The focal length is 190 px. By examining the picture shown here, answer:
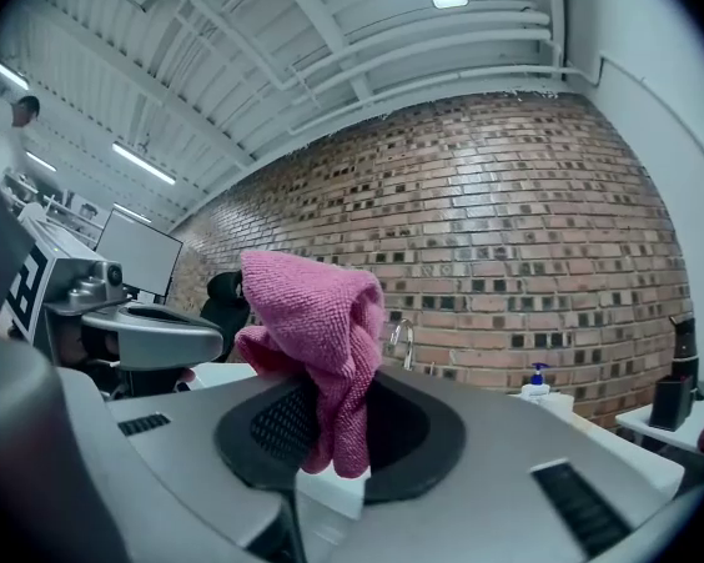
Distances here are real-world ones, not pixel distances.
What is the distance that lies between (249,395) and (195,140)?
299.8 centimetres

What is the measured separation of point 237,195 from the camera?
168.7 cm

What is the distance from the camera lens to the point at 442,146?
80.0 cm

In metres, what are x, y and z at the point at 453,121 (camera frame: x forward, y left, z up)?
(0.808, -0.604, 0.921)

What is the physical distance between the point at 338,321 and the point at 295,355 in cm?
2.5

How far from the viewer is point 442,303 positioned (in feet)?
2.094

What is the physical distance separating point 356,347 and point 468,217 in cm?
80.1

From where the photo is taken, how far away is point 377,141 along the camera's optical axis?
3.304ft

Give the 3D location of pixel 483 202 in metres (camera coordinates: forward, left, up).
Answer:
(0.651, -0.547, 0.317)

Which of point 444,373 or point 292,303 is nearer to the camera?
point 292,303

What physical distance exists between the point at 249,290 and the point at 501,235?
0.819 m

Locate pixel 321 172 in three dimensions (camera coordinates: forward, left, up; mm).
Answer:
(1142, 205, 730)

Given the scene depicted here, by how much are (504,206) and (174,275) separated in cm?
343.7

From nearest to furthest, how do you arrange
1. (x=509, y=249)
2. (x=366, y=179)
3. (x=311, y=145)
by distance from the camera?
(x=509, y=249) < (x=366, y=179) < (x=311, y=145)

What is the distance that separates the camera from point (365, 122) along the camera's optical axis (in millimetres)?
1128

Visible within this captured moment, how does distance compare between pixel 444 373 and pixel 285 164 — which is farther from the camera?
pixel 285 164

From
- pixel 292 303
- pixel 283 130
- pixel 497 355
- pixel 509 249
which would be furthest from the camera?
pixel 283 130

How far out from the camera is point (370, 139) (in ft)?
3.431

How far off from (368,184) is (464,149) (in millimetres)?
538

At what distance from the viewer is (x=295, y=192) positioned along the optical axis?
1202 mm

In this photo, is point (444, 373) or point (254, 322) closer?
point (444, 373)

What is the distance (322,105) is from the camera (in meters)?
1.319

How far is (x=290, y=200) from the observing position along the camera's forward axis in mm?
1200
